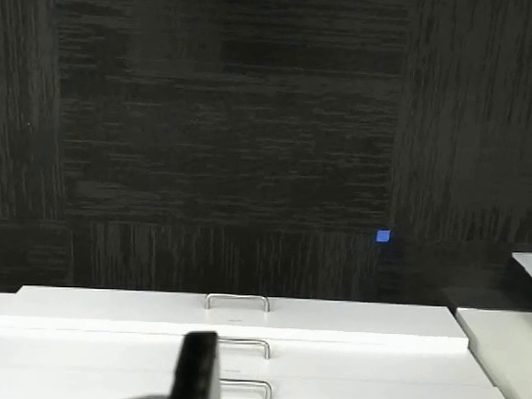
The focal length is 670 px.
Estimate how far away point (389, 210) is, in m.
1.307
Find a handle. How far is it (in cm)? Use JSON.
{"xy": [212, 296], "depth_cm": 122.0}
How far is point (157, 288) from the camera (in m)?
1.358
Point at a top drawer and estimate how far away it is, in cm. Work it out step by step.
Pixel: (49, 308)
Opposite edges: (7, 305), (459, 327)
Size in the image = √((459 - 7)² + (327 - 305)²) = 453 px
Real size ≈ 77.1 cm
Depth = focal length × real size / size in the image = 670 × 77.1 / 453 = 114.0 cm
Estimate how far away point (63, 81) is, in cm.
122.2
